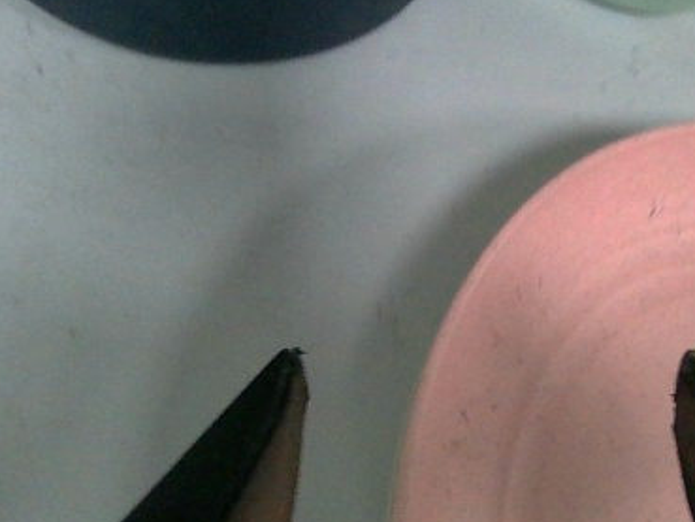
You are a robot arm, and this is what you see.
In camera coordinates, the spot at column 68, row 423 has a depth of 7 inches.
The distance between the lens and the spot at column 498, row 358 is 7 inches.
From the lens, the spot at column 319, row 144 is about 8 inches away.
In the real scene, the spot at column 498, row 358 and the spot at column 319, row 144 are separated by 3 inches, point to point.
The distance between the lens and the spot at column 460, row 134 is 9 inches.
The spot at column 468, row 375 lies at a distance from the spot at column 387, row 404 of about 1 inch.
